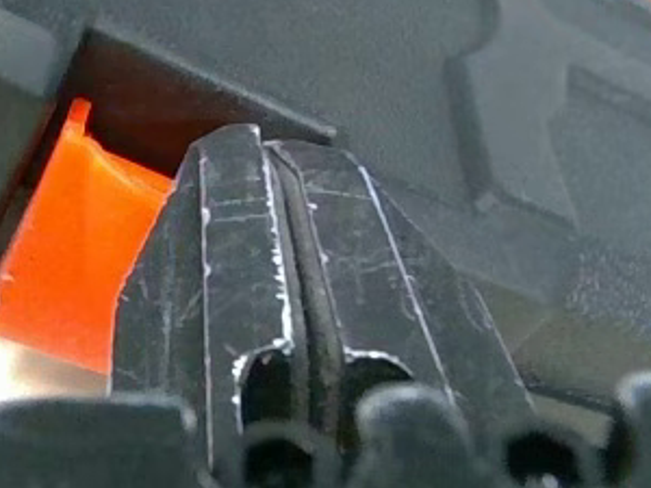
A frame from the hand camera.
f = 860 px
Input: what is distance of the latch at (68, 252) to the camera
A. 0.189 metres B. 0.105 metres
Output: B
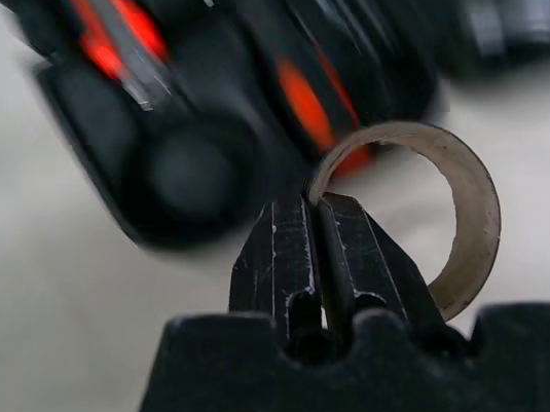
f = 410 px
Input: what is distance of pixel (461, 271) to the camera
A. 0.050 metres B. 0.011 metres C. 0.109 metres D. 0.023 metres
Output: C
